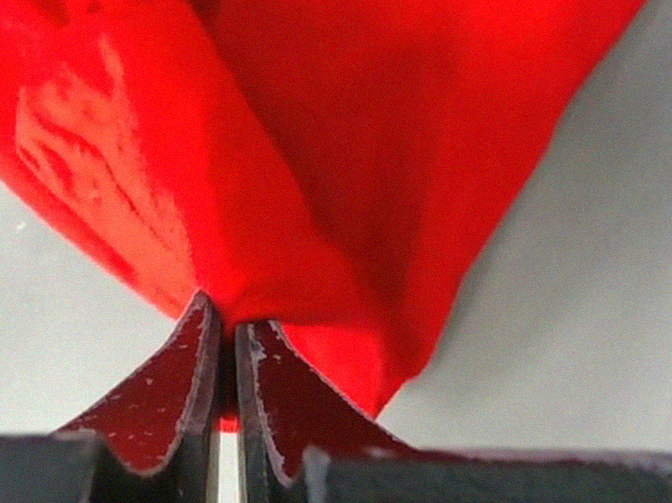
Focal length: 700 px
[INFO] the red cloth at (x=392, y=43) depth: 203mm.
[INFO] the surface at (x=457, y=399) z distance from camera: 244mm.
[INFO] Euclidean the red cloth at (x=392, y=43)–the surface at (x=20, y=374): 285mm.
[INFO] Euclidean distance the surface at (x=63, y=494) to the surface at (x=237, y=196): 121mm.
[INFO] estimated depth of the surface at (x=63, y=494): 32mm.
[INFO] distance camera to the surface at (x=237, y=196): 150mm.
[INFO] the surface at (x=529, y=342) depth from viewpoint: 224mm.
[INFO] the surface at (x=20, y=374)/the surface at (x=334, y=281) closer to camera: The surface at (x=334, y=281).
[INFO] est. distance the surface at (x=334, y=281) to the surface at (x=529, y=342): 89mm.
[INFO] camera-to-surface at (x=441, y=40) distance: 197mm.
